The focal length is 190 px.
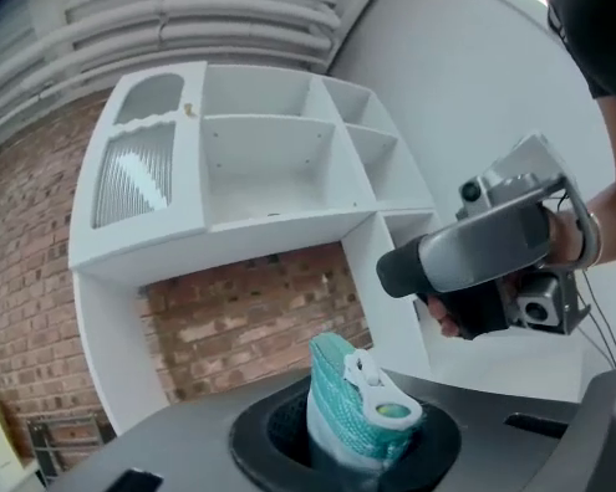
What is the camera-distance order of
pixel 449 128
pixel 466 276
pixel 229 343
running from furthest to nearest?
pixel 449 128, pixel 229 343, pixel 466 276

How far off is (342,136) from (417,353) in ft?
2.25

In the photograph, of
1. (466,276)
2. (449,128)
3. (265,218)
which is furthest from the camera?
(449,128)

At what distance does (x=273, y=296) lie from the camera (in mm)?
642

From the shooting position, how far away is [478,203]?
0.12 m

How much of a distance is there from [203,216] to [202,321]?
388 millimetres

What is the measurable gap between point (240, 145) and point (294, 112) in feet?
1.30

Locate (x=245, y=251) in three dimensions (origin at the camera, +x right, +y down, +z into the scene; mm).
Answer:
(-170, 13, 512)

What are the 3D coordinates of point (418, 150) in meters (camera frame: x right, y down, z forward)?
(0.519, -0.483, 0.791)

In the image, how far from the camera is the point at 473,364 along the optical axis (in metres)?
0.34

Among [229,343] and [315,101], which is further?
[315,101]

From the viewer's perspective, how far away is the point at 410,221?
0.62 meters

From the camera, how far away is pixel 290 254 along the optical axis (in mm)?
714

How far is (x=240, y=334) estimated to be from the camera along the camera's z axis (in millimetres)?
567

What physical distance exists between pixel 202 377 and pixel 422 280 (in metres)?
0.70

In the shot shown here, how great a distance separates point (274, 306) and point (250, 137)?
544mm

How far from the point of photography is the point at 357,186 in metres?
0.53

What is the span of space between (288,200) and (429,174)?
2.158 feet

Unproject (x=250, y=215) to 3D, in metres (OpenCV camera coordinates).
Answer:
(-0.192, -0.104, 0.637)

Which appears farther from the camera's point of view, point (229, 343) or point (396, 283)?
point (229, 343)

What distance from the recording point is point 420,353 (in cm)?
39.9

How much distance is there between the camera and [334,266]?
0.75m

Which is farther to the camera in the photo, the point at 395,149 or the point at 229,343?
the point at 395,149
